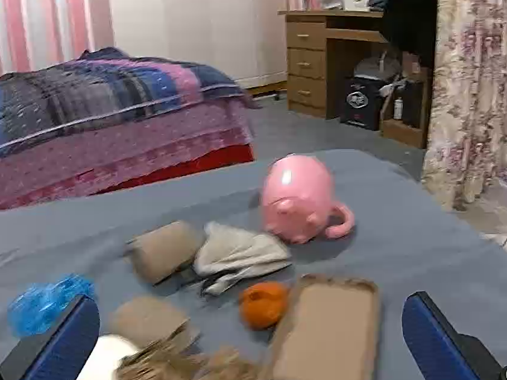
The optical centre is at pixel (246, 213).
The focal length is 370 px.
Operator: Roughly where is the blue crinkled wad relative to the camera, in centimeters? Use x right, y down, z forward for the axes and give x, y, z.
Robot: (-15.9, 8.4, 25.0)
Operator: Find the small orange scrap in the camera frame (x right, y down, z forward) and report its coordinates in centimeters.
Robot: (1.2, 8.6, 28.3)
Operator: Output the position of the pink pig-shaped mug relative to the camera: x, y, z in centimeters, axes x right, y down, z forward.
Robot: (5.4, 0.9, 36.3)
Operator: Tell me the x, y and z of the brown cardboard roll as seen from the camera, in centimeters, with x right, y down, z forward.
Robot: (-7.8, 5.6, 33.8)
